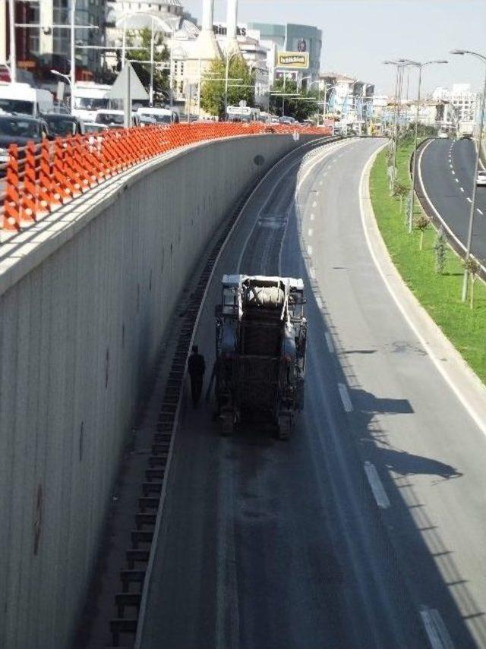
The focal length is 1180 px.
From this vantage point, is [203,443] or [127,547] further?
[203,443]

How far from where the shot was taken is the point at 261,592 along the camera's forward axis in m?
18.2

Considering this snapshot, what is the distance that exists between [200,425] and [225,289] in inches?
135

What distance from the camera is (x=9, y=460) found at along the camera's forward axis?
11.0 meters

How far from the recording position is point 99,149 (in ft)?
73.1

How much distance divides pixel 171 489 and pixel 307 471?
318 centimetres

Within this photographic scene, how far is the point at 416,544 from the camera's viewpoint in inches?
809

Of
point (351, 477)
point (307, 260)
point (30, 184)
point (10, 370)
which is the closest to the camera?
point (10, 370)

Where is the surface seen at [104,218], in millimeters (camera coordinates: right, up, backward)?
(-2150, 1650, -18281)

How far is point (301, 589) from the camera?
1842 cm

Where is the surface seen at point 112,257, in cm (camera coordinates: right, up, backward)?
(-218, 112, -1973)

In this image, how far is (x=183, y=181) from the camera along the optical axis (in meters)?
39.5

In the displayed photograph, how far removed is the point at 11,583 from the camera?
1123cm

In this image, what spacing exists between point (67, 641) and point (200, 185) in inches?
1345

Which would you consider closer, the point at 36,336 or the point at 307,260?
the point at 36,336

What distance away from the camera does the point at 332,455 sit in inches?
1007

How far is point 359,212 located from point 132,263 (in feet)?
162

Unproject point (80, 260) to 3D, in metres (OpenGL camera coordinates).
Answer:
(-2.13, 0.84, -15.45)

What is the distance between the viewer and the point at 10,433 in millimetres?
10977

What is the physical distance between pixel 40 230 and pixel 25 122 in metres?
15.3

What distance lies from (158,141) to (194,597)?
1933 centimetres

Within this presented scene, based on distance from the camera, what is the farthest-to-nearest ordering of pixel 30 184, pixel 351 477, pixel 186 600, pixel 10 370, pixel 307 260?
pixel 307 260 → pixel 351 477 → pixel 186 600 → pixel 30 184 → pixel 10 370

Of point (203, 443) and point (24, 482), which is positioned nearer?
point (24, 482)
